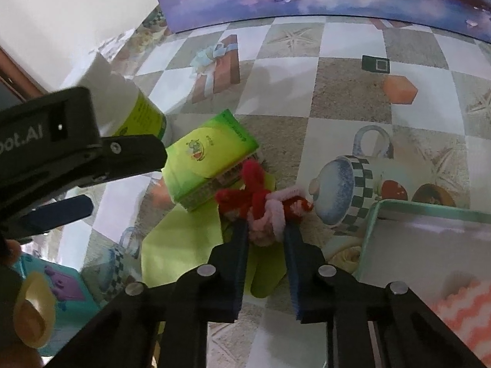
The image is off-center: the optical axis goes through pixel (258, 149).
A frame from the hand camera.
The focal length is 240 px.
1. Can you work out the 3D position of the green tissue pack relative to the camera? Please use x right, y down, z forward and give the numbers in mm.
(-32, 4, 140)
